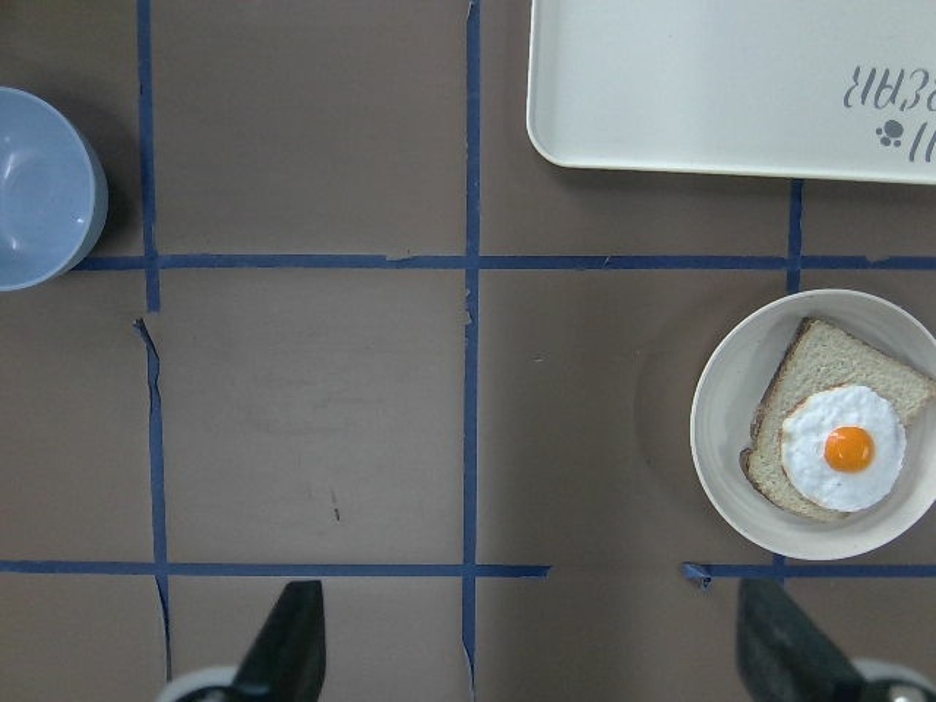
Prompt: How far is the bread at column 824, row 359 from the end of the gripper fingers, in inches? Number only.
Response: 16

